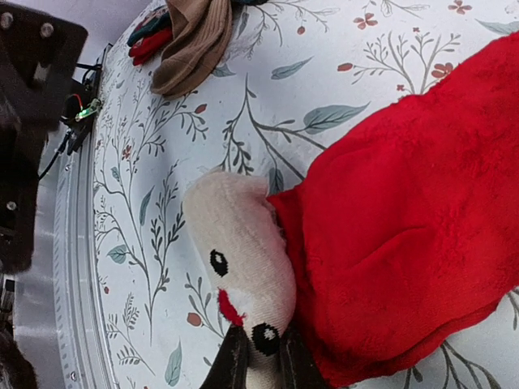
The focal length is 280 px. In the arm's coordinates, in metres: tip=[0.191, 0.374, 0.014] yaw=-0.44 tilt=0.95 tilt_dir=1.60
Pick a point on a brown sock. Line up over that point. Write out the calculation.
Brown sock: pixel (203, 22)
Spot straight below the gripper: (264, 333)
Gap right in the picture ≈ -0.057 m
Gap up in the picture ≈ 0.229 m
Picture right, in the arm's axes = (cos(yaw), sin(yaw)) = (cos(-0.44), sin(-0.44)) = (0.905, -0.426)
Picture up, in the arm's axes = (-sin(yaw), cos(yaw)) = (0.426, 0.905)
Move = gap right * picture right + gap up * picture up = -0.057 * (0.905, -0.426) + 0.229 * (0.426, 0.905) = (0.046, 0.232) m
Target = tip + move = (0.191, 0.374) + (0.046, 0.232) = (0.237, 0.606) m
Distance to move = sqrt(0.046^2 + 0.232^2) = 0.237 m
Lined up to begin with (within 0.02 m)? 0.237 >= 0.02, so no
